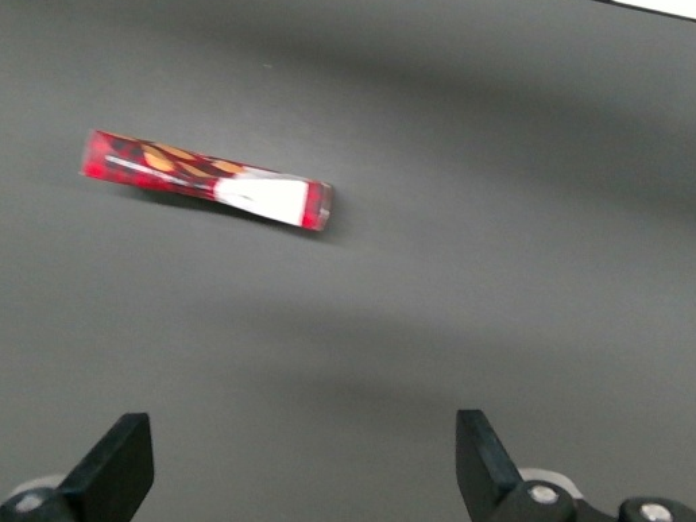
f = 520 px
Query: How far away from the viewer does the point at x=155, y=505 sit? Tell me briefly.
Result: Maybe 584 millimeters.
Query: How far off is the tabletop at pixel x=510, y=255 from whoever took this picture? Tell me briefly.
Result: 562 millimeters.
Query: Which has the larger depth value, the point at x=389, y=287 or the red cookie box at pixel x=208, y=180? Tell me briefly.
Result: The point at x=389, y=287 is the farther one.
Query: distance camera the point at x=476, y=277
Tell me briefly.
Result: Close to 564 millimeters.
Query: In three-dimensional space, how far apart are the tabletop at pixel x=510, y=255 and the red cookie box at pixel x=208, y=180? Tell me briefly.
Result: ~323 millimeters
